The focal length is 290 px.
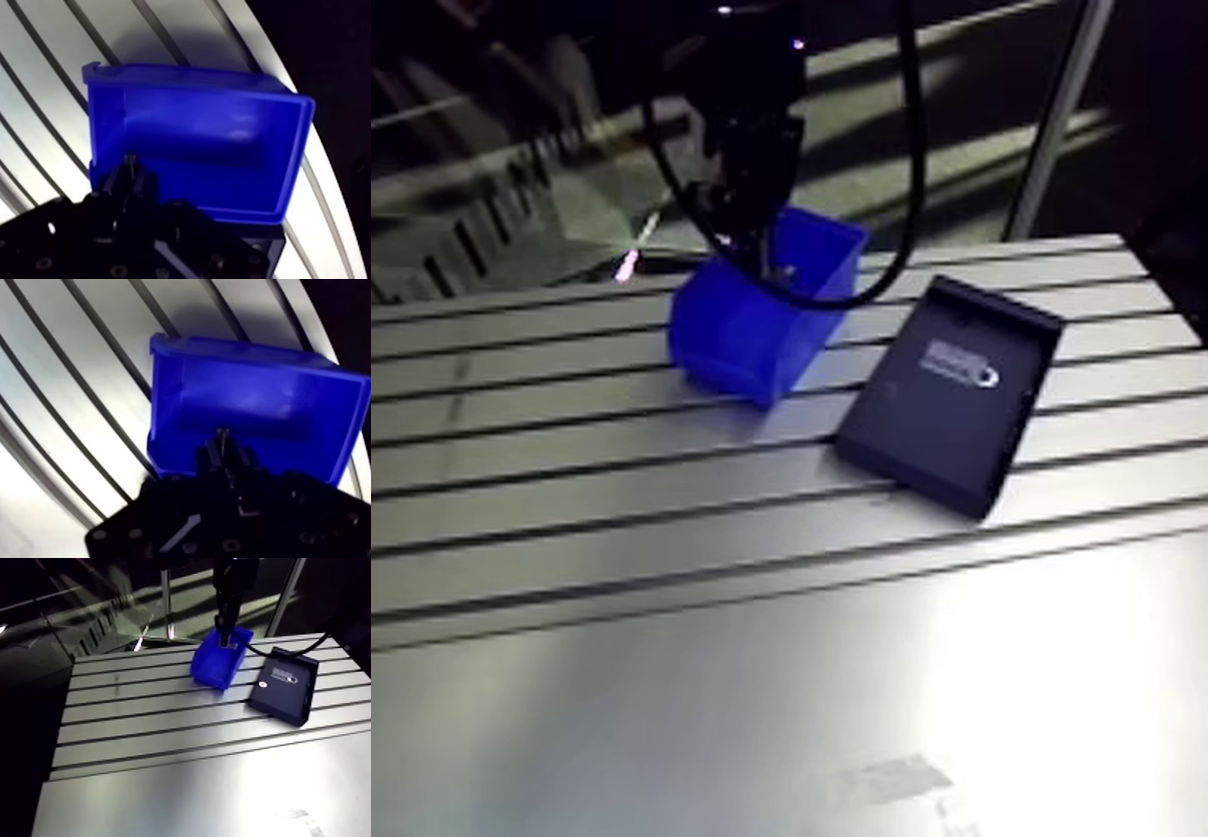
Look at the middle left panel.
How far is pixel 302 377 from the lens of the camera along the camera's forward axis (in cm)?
25.4

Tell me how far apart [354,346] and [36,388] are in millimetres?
1271

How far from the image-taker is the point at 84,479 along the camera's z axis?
31.4cm

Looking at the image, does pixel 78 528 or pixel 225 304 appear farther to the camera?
pixel 78 528

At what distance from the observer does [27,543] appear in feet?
1.180

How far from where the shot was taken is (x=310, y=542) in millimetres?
79

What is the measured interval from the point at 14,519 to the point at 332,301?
1.281 m

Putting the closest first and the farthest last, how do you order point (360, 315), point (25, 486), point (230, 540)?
point (230, 540) → point (25, 486) → point (360, 315)

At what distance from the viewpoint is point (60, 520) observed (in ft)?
1.087

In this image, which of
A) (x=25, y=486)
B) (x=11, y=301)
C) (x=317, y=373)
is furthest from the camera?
(x=25, y=486)

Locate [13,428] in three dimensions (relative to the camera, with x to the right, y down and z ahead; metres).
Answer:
(-0.201, 0.011, 0.290)

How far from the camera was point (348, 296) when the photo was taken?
39.59 inches

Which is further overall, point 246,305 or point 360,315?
point 360,315

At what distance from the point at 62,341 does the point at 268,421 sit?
21.5cm

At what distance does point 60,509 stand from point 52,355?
192 millimetres

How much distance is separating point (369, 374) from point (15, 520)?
142.9 centimetres

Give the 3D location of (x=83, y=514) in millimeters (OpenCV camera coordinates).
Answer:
(-133, 125, 340)

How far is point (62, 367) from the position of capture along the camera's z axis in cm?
25.8

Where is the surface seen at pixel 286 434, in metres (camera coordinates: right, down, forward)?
(0.102, 0.016, 0.275)

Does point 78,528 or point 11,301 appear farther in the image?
point 78,528

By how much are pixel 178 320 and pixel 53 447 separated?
0.195 m

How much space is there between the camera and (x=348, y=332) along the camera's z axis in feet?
3.511

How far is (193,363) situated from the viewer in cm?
25.3
